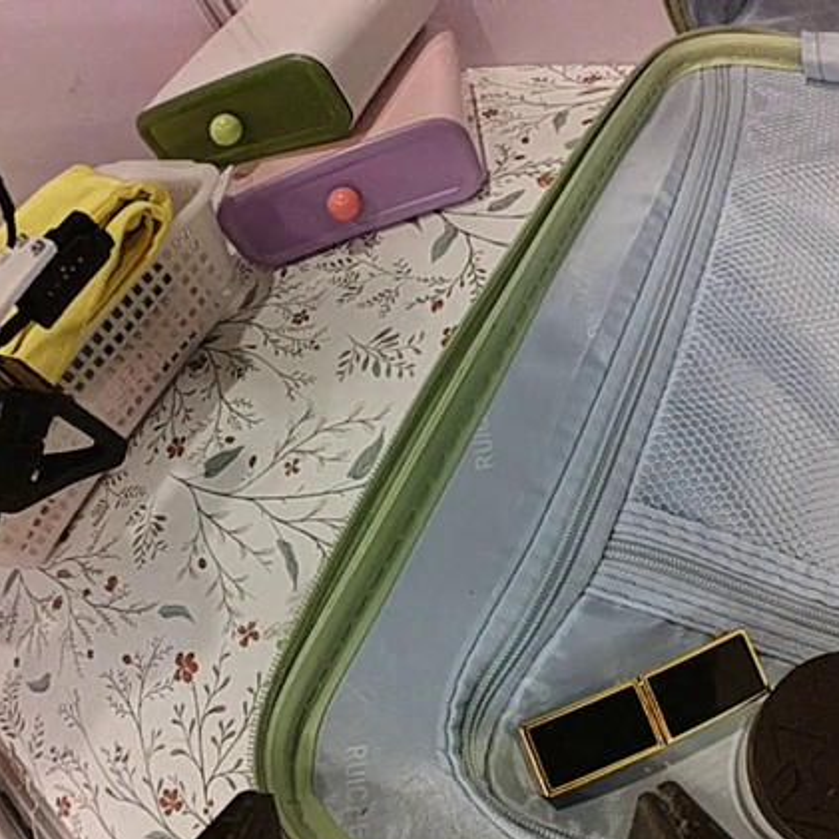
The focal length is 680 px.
Question: In this photo, is the black-and-gold case located at (644,714) on the left or the right side of the gripper?
Answer: Right

Question: Suppose the gripper extends 0.041 metres forward. Do the fingertips end up short of the point level with the black-and-gold case located at (644,714)? Answer yes or no.
Answer: Yes

